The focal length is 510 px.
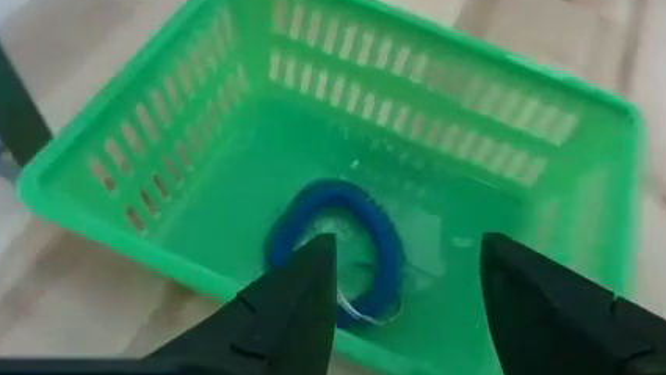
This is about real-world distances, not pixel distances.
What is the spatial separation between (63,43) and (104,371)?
22.2 centimetres

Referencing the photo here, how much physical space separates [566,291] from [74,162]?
0.119m

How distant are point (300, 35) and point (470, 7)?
0.390 feet

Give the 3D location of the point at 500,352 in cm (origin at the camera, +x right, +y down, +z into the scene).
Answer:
(3.2, 3.1, 9.5)

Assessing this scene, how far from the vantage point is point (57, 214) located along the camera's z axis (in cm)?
12.2

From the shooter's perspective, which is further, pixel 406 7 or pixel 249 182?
pixel 406 7

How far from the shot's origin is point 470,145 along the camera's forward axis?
7.71 inches

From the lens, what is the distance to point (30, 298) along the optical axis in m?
0.168

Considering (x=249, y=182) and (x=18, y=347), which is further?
(x=249, y=182)

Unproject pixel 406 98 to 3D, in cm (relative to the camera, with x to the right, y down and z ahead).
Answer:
(2.9, -3.4, 19.3)

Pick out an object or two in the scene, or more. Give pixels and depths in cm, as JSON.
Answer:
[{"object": "green tray", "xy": [585, 214], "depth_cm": 16.1}]

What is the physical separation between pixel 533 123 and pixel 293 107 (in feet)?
0.315

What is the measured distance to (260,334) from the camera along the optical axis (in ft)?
0.212

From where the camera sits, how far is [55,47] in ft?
0.715

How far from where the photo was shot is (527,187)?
198 millimetres

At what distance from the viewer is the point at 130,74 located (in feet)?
0.478

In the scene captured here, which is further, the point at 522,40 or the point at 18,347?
the point at 522,40

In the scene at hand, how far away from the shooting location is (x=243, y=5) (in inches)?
7.15
